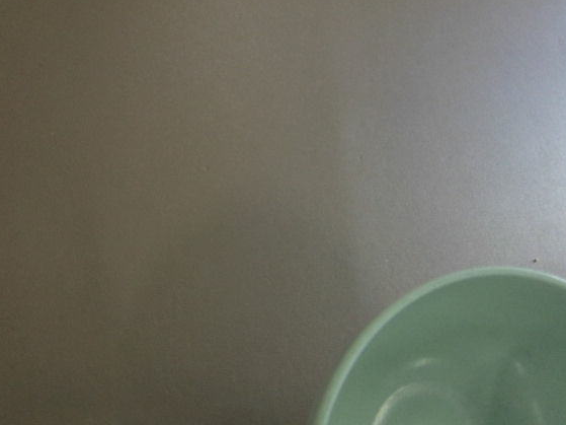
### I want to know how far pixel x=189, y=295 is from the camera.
Around 0.206 meters

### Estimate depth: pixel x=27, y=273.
Around 0.181 meters

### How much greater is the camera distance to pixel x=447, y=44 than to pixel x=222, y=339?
Around 0.105 meters

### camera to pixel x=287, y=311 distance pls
Around 0.223 meters

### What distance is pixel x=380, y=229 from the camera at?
Around 0.255 meters

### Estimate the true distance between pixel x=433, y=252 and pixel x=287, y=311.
Around 0.097 meters

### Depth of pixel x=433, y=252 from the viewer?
Around 0.266 meters

